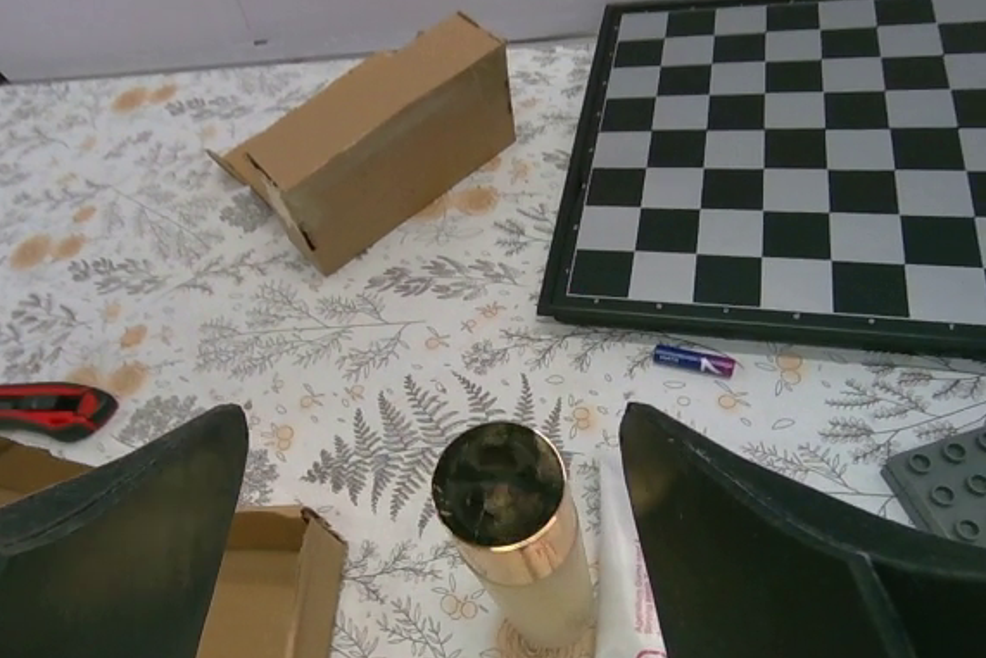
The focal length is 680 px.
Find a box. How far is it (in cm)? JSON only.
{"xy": [356, 161], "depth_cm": 42.9}
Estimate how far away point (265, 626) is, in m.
0.358
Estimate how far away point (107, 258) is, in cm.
56.0
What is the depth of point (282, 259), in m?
0.509
